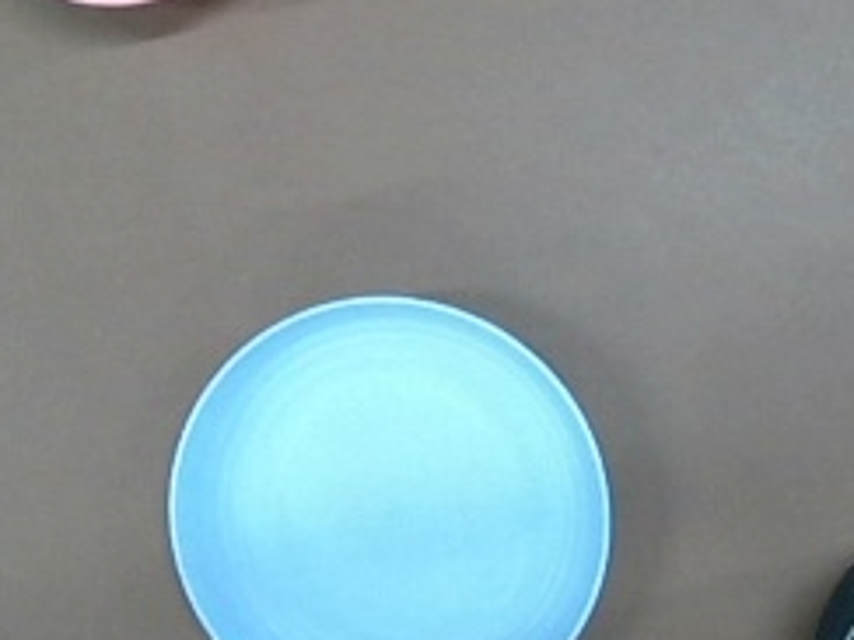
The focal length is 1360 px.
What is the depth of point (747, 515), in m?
0.625
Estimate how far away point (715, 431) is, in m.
0.620
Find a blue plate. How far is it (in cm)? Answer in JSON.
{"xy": [390, 515], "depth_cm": 62.6}
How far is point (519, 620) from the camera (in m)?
0.627
